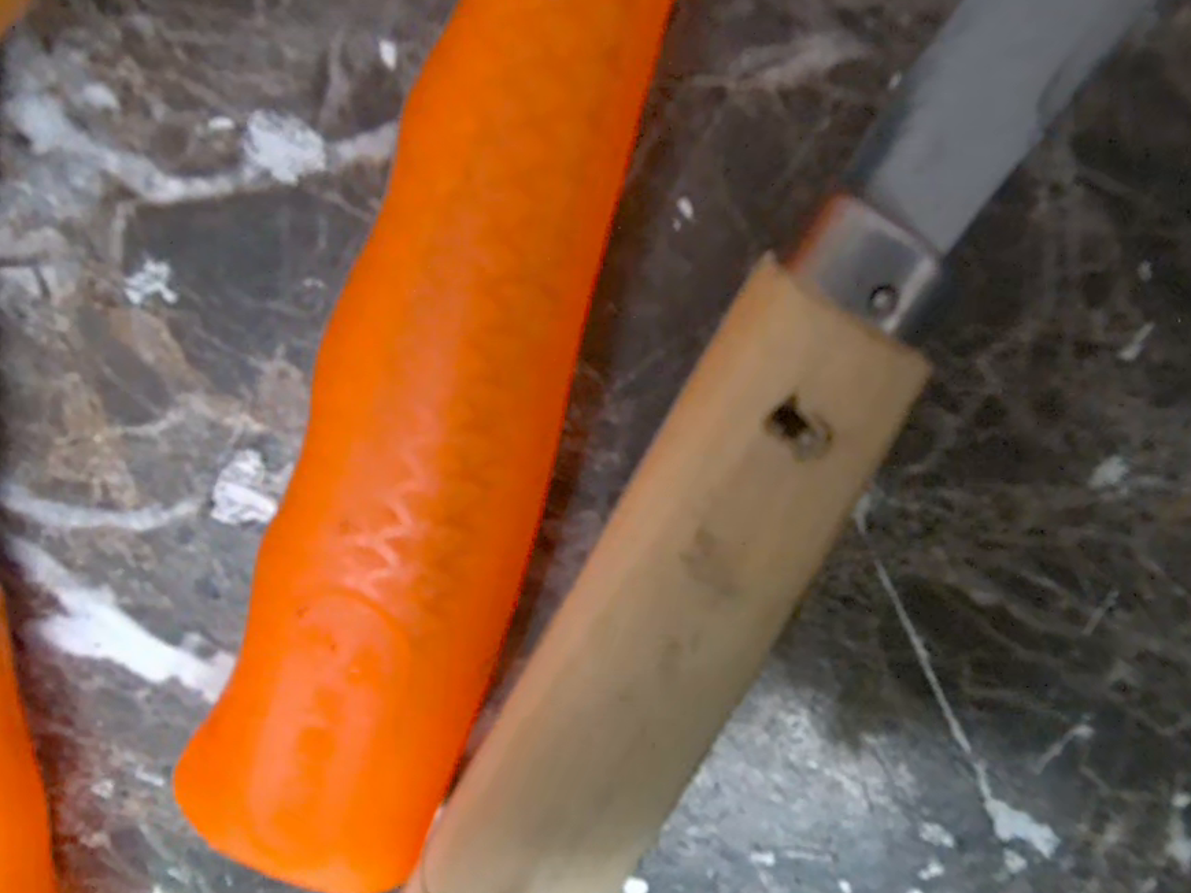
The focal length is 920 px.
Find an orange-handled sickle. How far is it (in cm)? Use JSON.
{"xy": [321, 756], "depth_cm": 10.6}
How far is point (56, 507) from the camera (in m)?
0.122
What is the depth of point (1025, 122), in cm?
9.4
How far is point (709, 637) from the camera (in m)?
0.096
